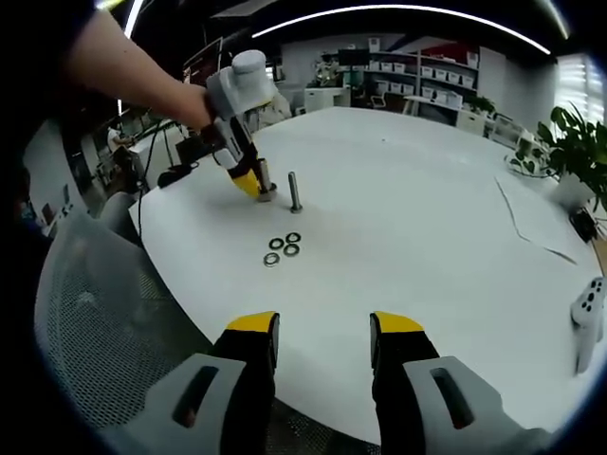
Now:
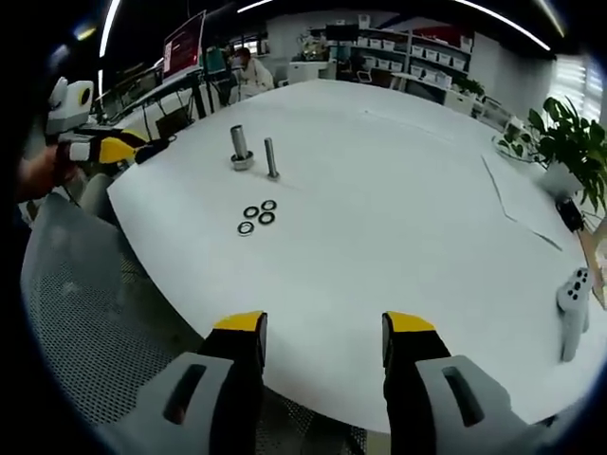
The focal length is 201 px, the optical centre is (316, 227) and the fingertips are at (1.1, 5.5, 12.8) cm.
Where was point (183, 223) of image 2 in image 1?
[209, 251]
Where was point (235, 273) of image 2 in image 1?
[260, 300]
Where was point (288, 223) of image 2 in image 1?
[312, 254]
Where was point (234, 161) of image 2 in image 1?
[258, 193]
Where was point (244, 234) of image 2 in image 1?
[270, 264]
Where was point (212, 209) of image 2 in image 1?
[238, 239]
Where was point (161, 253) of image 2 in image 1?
[186, 277]
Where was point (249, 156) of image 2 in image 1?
[273, 188]
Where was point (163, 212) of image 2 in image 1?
[188, 239]
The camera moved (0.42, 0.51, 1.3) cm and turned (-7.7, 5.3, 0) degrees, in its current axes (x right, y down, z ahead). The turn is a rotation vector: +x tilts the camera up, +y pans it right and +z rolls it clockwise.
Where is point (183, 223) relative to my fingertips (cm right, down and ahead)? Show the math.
Same point in image 1: (209, 251)
Lens distortion: too large to triangulate
Depth: about 21.7 cm
Right of the camera: about -17.0 cm
Down from the camera: about -0.5 cm
Offset = (right, down, depth) - fingertips = (-17.0, -0.5, 21.7) - (1.1, 5.5, 12.8) = (-18.1, -6.0, 8.9) cm
Between the fingers? no
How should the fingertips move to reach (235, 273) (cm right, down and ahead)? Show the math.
Same point in image 1: (260, 300)
Lens distortion: small
Without the rotation = (260, 300) rotated by (7.7, -5.3, 0) degrees = (242, 272)
Disparity in x = 242 - 235 = 7 px, too small to triangulate
Depth: about 17.5 cm
Right of the camera: about -7.6 cm
Down from the camera: about 4.4 cm
Offset = (right, down, depth) - fingertips = (-7.6, 4.4, 17.5) - (1.1, 5.5, 12.8) = (-8.7, -1.1, 4.7) cm
Between the fingers? no
